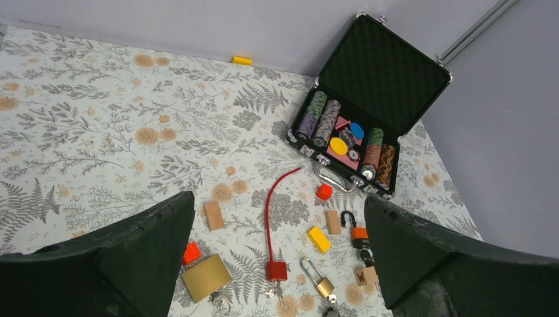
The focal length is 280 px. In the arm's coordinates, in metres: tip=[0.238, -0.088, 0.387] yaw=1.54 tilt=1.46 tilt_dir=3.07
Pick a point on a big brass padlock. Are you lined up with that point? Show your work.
Big brass padlock: at (205, 278)
Where the gripper would land if lowered vertically: (184, 296)
Offset right in the picture ≈ 0.027 m
Offset up in the picture ≈ 0.025 m
Picture right, in the arm's axes = (cos(yaw), sin(yaw)) = (cos(1.54), sin(1.54)) = (0.031, 1.000)
Picture up, in the arm's axes = (-sin(yaw), cos(yaw)) = (-1.000, 0.031)
Move = offset right · picture right + offset up · picture up = 0.027 · (0.031, 1.000) + 0.025 · (-1.000, 0.031) = (-0.024, 0.028) m
New position = tip + move = (0.238, -0.088) + (-0.024, 0.028) = (0.214, -0.060) m
Distance to move = √((-0.024)² + 0.028²) = 0.037 m
Lined up (within 0.02 m)? 0.037 ≥ 0.02, so no
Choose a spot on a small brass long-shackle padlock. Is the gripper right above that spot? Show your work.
Small brass long-shackle padlock: at (323, 286)
Where the gripper would land if lowered vertically: (184, 296)
Offset right in the picture ≈ 0.245 m
Offset up in the picture ≈ 0.030 m
Picture right, in the arm's axes = (cos(yaw), sin(yaw)) = (cos(1.54), sin(1.54)) = (0.031, 1.000)
Picture up, in the arm's axes = (-sin(yaw), cos(yaw)) = (-1.000, 0.031)
Move = offset right · picture right + offset up · picture up = 0.245 · (0.031, 1.000) + 0.030 · (-1.000, 0.031) = (-0.022, 0.246) m
New position = tip + move = (0.238, -0.088) + (-0.022, 0.246) = (0.216, 0.158) m
Distance to move = √((-0.022)² + 0.246²) = 0.247 m
Lined up (within 0.02 m)? 0.247 ≥ 0.02, so no
